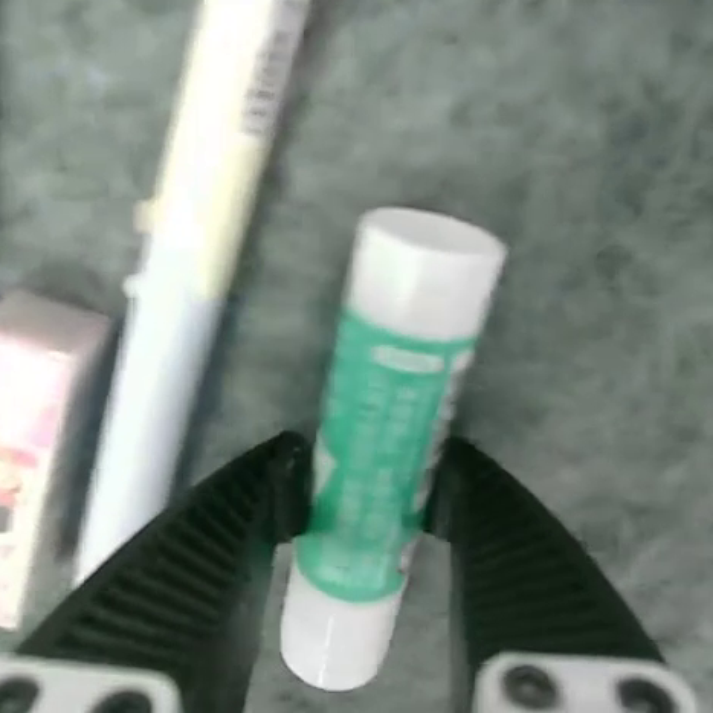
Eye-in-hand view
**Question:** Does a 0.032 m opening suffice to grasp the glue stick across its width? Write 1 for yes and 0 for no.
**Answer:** 1

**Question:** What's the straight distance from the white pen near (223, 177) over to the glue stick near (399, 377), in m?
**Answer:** 0.036

